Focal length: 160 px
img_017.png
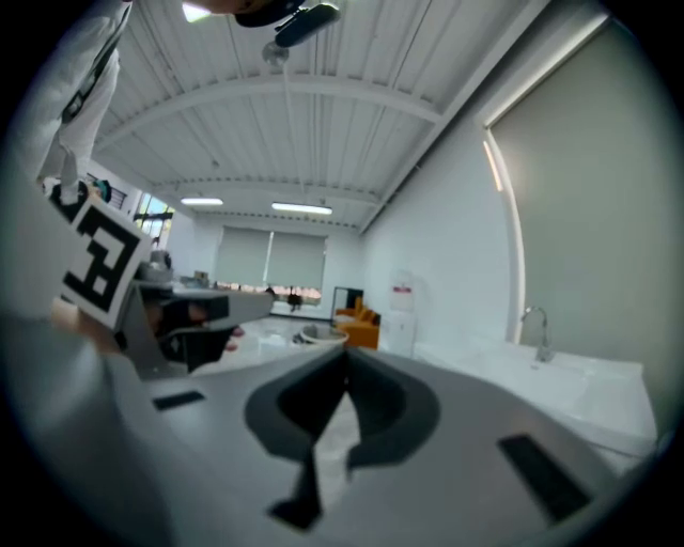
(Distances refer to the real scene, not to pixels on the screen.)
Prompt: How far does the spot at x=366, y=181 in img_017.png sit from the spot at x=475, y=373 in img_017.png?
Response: 2.8 m

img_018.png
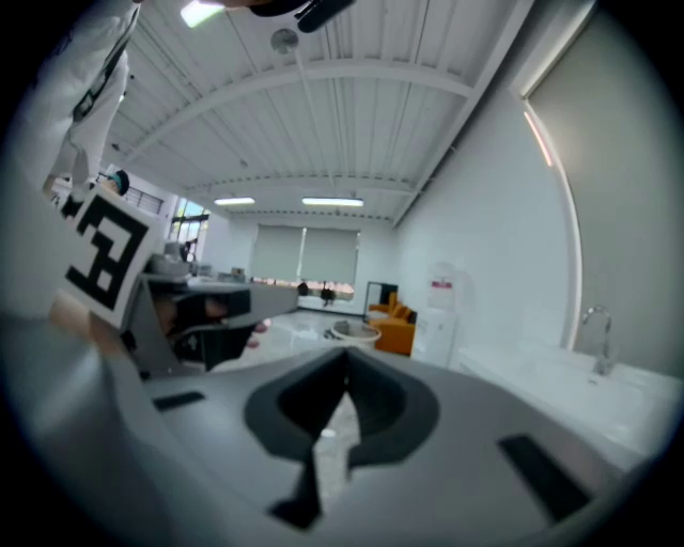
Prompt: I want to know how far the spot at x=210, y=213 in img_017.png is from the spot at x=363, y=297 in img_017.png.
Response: 5.5 m

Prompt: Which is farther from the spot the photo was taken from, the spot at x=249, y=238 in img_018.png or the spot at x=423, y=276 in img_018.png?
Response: The spot at x=249, y=238 in img_018.png

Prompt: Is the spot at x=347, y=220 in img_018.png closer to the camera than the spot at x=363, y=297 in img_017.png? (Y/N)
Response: N

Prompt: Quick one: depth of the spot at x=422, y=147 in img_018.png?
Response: 1.7 m

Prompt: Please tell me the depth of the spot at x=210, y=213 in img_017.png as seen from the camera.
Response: 4.2 m

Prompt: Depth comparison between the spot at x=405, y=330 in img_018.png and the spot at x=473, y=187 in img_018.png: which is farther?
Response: The spot at x=405, y=330 in img_018.png

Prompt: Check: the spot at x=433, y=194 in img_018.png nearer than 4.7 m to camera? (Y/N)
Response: Y

